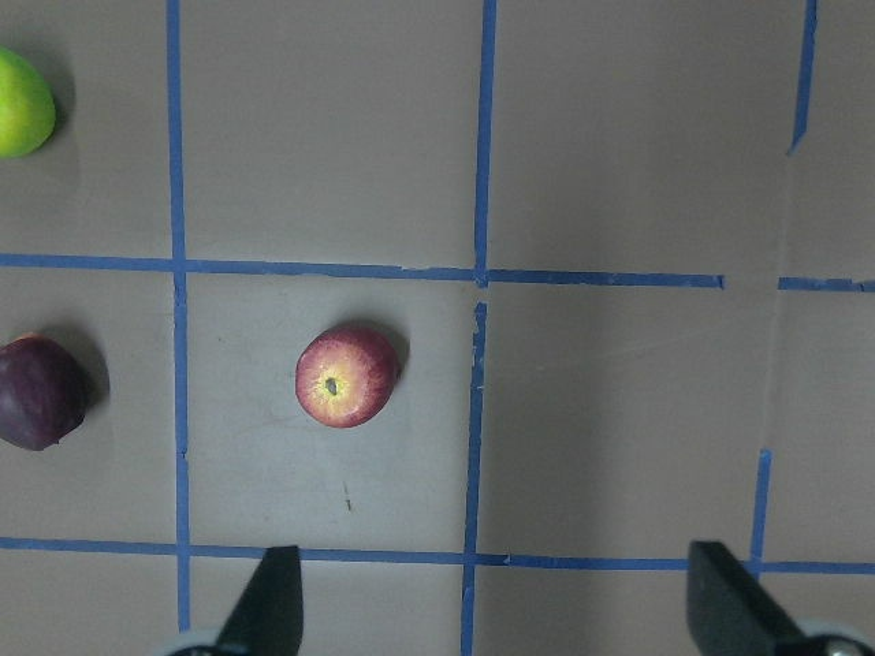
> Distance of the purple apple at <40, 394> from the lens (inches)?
~18.1 inches
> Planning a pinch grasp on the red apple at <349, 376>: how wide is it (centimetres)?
~8.3 centimetres
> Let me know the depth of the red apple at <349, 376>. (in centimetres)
~45.1 centimetres
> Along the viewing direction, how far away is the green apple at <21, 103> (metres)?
~0.431 metres
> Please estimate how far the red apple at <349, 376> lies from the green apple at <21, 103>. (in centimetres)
~29.2 centimetres
